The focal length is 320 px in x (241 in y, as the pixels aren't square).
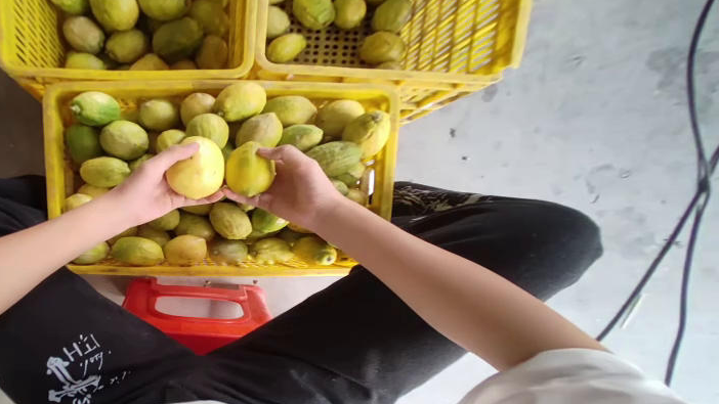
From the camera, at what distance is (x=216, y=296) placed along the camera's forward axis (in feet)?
1.798

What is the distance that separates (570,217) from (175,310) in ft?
2.048

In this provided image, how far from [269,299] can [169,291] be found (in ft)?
0.775

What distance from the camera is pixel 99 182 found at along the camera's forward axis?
1.189 feet

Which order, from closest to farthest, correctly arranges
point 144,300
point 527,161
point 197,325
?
point 197,325 → point 144,300 → point 527,161

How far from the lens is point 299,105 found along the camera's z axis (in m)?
0.491

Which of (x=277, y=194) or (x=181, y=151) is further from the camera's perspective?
(x=277, y=194)

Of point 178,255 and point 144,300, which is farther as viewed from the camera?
point 144,300

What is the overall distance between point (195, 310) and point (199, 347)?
0.295 metres

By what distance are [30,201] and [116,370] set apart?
338 millimetres

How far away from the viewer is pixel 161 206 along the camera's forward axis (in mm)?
300

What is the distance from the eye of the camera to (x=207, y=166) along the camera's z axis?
30.3 centimetres

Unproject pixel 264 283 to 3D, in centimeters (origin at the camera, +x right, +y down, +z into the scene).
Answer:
(-18.0, 23.0, 69.6)

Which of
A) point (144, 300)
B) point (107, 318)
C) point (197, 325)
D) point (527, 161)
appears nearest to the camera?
point (107, 318)

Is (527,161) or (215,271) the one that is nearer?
(215,271)

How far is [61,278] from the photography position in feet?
0.747

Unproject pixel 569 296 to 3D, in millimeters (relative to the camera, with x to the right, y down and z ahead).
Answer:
(470, 323, 1070)

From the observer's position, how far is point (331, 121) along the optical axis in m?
0.517

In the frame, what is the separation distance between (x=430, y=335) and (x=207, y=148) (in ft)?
0.999

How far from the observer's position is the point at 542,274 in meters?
0.335

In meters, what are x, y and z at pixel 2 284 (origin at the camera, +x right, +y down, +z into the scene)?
(-0.232, 0.066, 0.136)

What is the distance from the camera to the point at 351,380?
0.303m

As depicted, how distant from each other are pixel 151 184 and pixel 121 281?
1.604 ft
